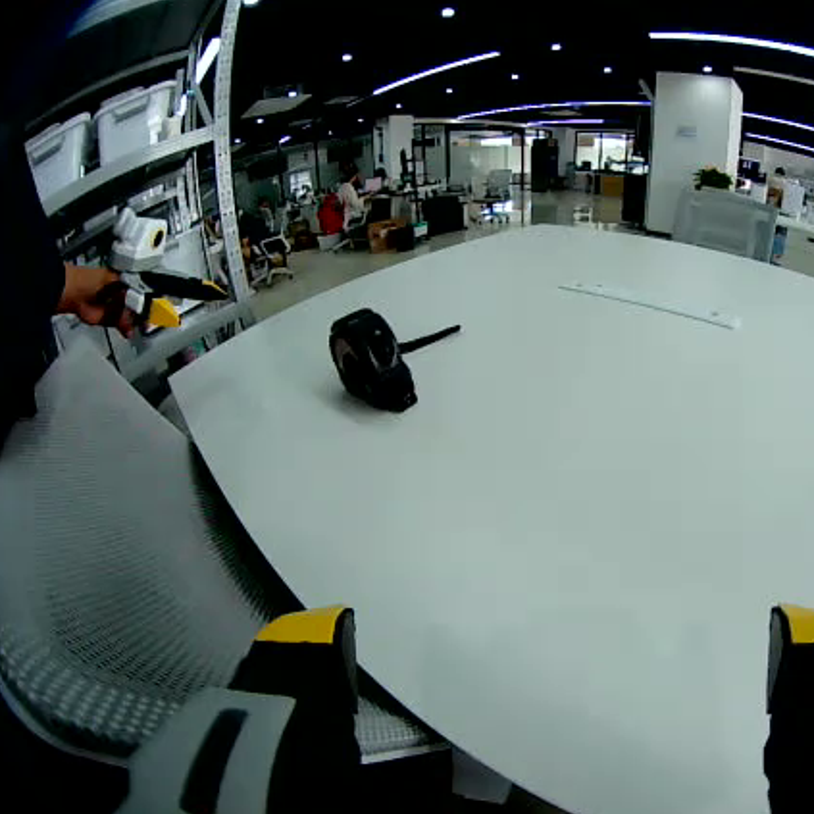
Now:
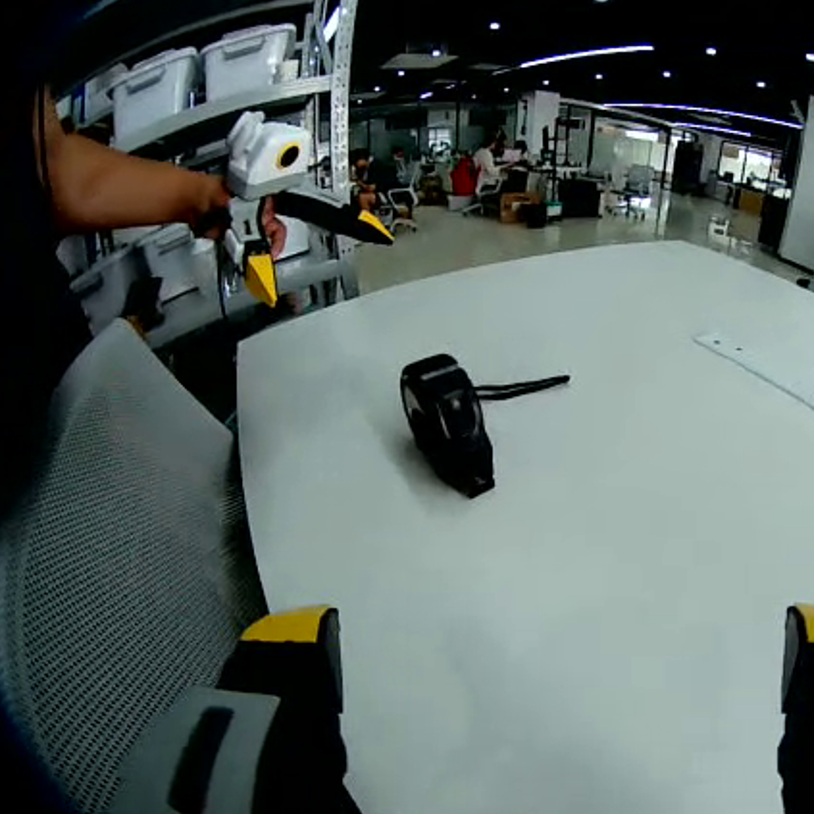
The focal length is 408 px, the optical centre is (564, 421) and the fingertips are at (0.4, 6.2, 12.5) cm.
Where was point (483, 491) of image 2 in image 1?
[410, 405]
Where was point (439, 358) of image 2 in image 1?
[360, 311]
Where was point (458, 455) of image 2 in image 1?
[386, 382]
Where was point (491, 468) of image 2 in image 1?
[413, 388]
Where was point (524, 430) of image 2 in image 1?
[432, 367]
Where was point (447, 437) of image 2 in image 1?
[376, 369]
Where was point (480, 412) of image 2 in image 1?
[397, 345]
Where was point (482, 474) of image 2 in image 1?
[407, 391]
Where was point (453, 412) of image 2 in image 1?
[377, 345]
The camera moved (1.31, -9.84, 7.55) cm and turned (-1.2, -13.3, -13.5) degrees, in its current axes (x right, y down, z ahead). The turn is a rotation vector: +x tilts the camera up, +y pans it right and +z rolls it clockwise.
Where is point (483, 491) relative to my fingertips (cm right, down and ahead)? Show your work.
Same point in image 1: (410, 405)
Lens distortion: small
With the camera's turn undone = (410, 405) rotated by (1.2, 13.3, 13.5) degrees = (519, 375)
Shift in y = 375 - 491 = -116 px
Pixels from centre = 375 - 421 = -46 px
Depth = (focal length * move down - pixels from centre * move ahead) / shift = (408 * (-9.84) - (-46) * 7.55) / (-116) = (-4014.72 - (-347.3)) / (-116) = -3667.42 / (-116) = 31.6 cm
Right of the camera = (x - centre x) * depth / focal length = (483 - 564) * 31.6 / 408 = -6.3 cm
Down from the camera = (y - centre y) * depth / focal length = (491 - 421) * 31.6 / 408 = 5.4 cm
From the fingertips = (right, down, depth) - fingertips = (-6.3, 5.4, 31.6) - (0.4, 6.2, 12.5) = (-6.7, -0.8, 19.1) cm
Between the fingers? no
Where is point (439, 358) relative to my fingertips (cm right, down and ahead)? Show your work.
Same point in image 1: (360, 311)
Lens distortion: too large to triangulate
Depth: about 30.2 cm
Right of the camera: about -9.6 cm
Down from the camera: about -4.8 cm
From the fingertips = (right, down, depth) - fingertips = (-9.6, -4.8, 30.2) - (0.4, 6.2, 12.5) = (-10.0, -11.0, 17.7) cm
Between the fingers? no
